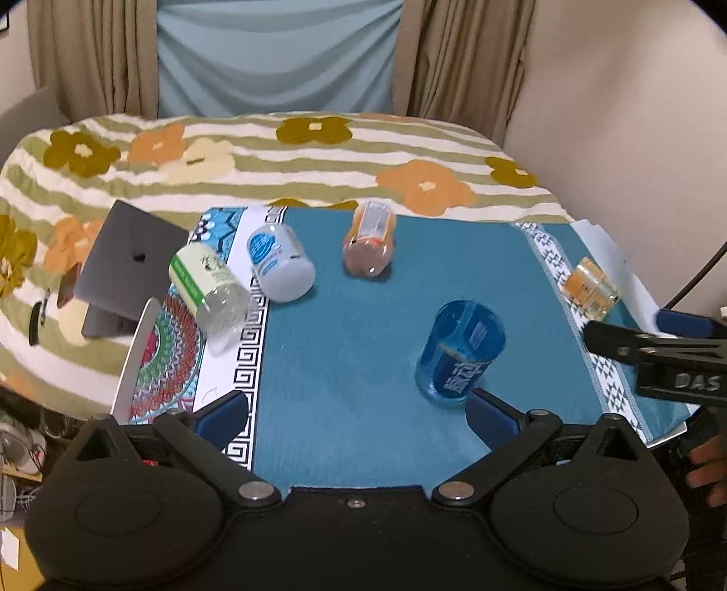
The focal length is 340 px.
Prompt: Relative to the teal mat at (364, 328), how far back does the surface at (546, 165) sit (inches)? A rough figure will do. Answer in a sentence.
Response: How much farther the surface at (546, 165) is than the teal mat at (364, 328) from the camera: 30 inches.

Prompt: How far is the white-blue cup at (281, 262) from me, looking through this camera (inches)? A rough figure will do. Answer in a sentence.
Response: The camera sees the white-blue cup at (281, 262) at a depth of 13 inches.

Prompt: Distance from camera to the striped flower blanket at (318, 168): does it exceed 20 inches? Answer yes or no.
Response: yes

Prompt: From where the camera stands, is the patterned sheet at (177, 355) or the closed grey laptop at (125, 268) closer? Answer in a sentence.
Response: Of the patterned sheet at (177, 355) and the closed grey laptop at (125, 268), the one in front from the camera's view is the patterned sheet.

